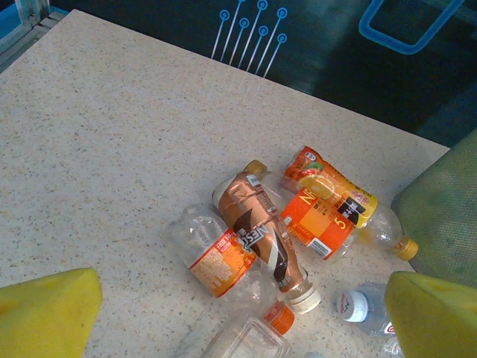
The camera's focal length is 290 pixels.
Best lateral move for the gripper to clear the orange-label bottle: left.
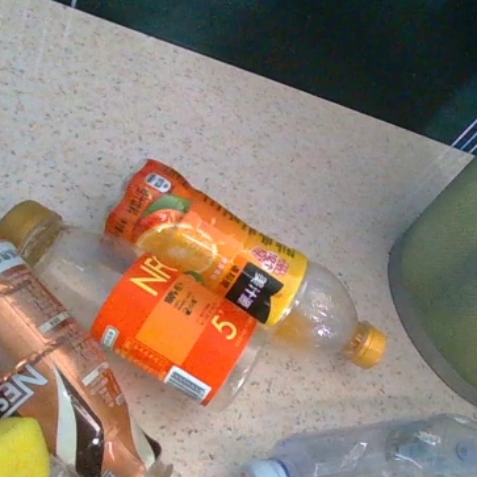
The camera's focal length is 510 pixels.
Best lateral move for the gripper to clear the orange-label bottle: right.
